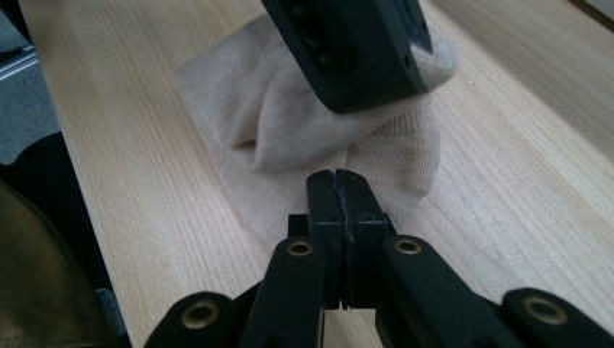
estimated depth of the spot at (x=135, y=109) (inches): 6
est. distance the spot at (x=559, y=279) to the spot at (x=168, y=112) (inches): 6
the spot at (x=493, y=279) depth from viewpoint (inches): 4
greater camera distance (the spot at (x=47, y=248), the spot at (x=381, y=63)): spot at (x=47, y=248)
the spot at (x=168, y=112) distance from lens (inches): 6
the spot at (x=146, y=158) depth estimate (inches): 5
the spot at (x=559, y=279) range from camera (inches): 4
